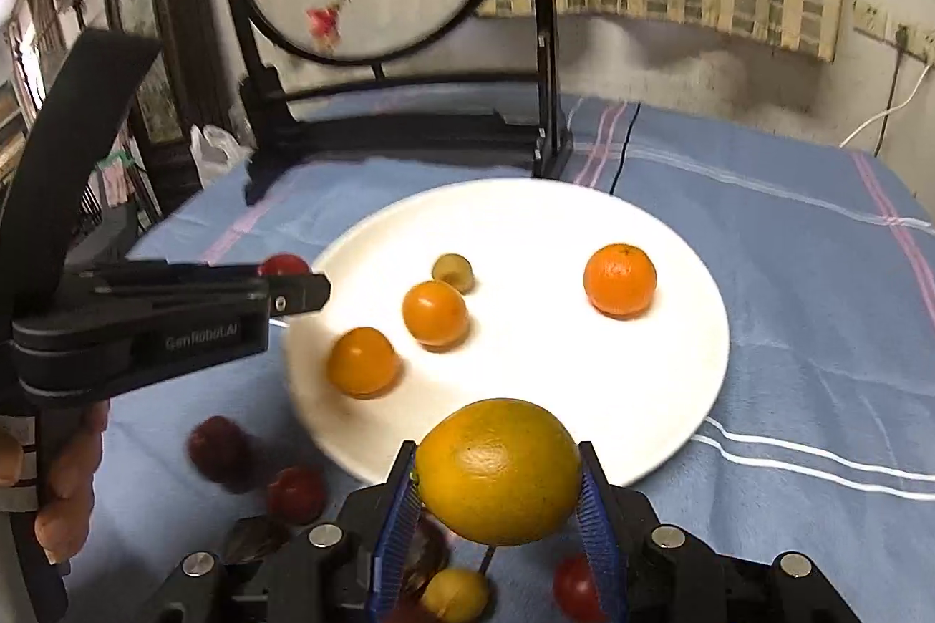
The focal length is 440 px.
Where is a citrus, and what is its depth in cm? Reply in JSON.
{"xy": [498, 472], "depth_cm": 9.3}
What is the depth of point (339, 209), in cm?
39.1
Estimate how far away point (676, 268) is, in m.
0.27
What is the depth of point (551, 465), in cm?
9.7
